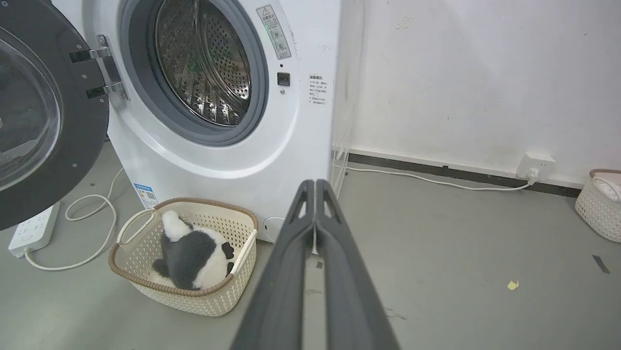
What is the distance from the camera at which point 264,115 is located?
0.480 metres

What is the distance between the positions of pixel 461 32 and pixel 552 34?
0.252 m

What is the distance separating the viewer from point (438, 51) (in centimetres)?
76.0

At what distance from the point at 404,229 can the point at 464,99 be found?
496mm

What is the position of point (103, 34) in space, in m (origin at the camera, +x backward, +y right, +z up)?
(-0.482, -0.433, 0.293)

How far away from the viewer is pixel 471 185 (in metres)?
0.938

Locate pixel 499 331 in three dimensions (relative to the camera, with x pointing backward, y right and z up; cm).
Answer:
(-51.8, 43.7, -36.0)

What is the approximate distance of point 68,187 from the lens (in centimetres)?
50.3

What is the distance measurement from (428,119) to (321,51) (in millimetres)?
678

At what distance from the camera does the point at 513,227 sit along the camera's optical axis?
768 millimetres

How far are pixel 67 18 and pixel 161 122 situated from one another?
10.58 inches

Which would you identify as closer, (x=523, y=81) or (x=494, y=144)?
(x=523, y=81)

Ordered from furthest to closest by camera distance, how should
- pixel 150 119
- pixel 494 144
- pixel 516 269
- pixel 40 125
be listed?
pixel 494 144, pixel 516 269, pixel 150 119, pixel 40 125

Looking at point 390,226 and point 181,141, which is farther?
point 390,226

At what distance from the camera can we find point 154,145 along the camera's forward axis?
60.7 centimetres

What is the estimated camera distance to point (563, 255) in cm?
66.9

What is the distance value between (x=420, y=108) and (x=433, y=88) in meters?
0.079

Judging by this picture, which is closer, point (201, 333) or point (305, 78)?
point (305, 78)

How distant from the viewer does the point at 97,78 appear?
496 millimetres

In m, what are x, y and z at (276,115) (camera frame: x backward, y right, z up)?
(-0.470, -0.062, 0.114)

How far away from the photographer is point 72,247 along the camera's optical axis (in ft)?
2.301

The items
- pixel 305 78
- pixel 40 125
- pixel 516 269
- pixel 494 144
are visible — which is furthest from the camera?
pixel 494 144

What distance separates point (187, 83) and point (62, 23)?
0.254 m
